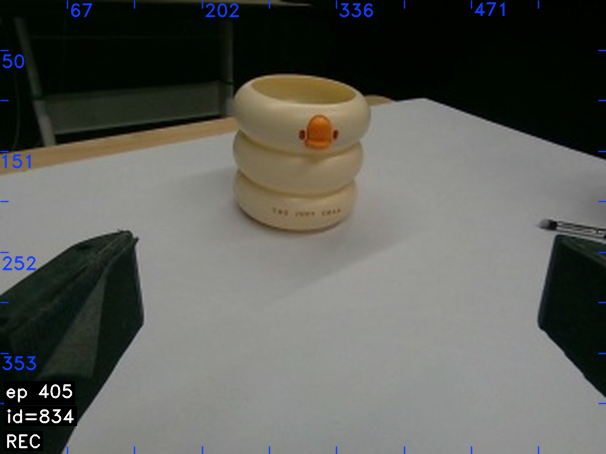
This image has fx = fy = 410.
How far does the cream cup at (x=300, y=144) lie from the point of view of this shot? ~274 mm
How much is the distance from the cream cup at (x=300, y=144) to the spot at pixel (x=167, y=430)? ~182 mm
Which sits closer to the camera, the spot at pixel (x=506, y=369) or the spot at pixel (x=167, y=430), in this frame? the spot at pixel (x=167, y=430)
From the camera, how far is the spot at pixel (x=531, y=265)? ~313 mm
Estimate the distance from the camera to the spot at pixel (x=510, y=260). ~317 mm
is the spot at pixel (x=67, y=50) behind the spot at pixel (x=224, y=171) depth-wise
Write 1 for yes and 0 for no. 1
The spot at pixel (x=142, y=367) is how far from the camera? ~205 mm
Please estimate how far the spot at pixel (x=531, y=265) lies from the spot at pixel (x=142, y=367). ~279 mm
